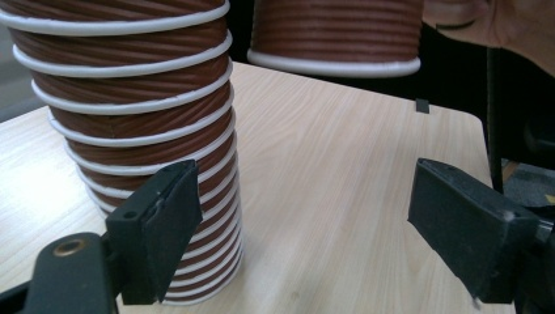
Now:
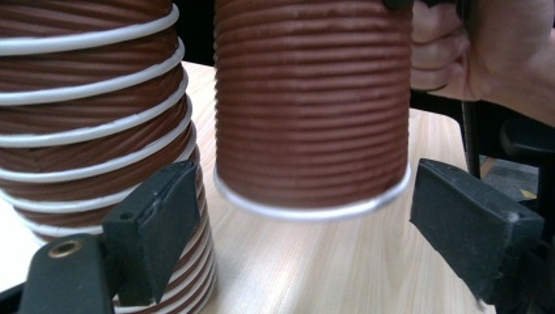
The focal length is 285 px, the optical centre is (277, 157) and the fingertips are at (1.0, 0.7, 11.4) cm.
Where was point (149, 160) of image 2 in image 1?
[199, 133]
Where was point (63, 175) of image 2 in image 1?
[132, 142]
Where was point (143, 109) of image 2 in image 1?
[199, 86]
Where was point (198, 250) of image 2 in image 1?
[230, 225]
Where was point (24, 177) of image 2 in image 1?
[101, 142]
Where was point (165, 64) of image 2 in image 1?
[218, 49]
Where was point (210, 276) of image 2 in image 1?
[238, 252]
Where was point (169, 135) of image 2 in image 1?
[216, 113]
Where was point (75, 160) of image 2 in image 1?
[142, 128]
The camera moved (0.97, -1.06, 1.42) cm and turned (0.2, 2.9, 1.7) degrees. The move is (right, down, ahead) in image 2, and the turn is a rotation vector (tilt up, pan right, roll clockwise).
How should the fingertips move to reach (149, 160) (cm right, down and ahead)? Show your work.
Match in image 1: (199, 133)
Lens distortion: small
Without the rotation = (199, 133) rotated by (-0.2, -2.9, -1.7) degrees = (183, 136)
Shift in x = 183 − 149 = 34 px
Pixels from centre = 183 − 277 = -94 px
Depth = (focal length × move right − pixels from centre × move ahead) ÷ shift = (285 × 0.97 − (-94) × 1.42) ÷ 34 = (276.45 − (-133.48)) ÷ 34 = 409.93 ÷ 34 = 12.1 cm
Right of the camera = (x − centre x) × depth ÷ focal length = (149 − 277) × 12.1 ÷ 285 = -5.4 cm
Down from the camera = (y − centre y) × depth ÷ focal length = (160 − 157) × 12.1 ÷ 285 = 0.1 cm
Offset = (right, down, depth) − fingertips = (-5.4, 0.1, 12.1) − (1.0, 0.7, 11.4) = (-6.4, -0.6, 0.7) cm
Would closing now pinch that exact spot? no
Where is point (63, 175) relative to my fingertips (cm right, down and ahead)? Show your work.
Match in image 1: (132, 142)
Lens distortion: small
Without the rotation = (132, 142) rotated by (-0.2, -2.9, -1.7) degrees = (113, 147)
Shift in x = 113 − 63 = 50 px
Pixels from centre = 113 − 277 = -164 px
Depth = (focal length × move right − pixels from centre × move ahead) ÷ shift = (285 × 0.97 − (-164) × 1.42) ÷ 50 = (276.45 − (-232.88)) ÷ 50 = 509.33 ÷ 50 = 10.2 cm
Right of the camera ≈ -7.8 cm
Down from the camera ≈ 0.7 cm
Offset = (right, down, depth) − fingertips = (-7.8, 0.7, 10.2) − (1.0, 0.7, 11.4) = (-8.8, 0.0, -1.2) cm
Would closing now pinch that exact spot? no
